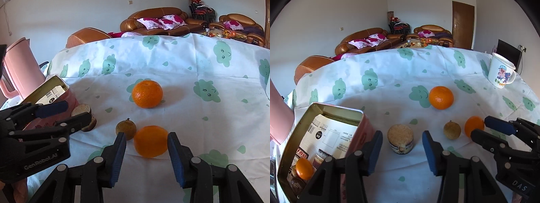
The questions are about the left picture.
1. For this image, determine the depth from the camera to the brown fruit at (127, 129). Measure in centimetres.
15 cm or so.
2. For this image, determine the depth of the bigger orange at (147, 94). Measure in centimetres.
18 cm or so.
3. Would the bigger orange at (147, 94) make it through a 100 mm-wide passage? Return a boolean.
true
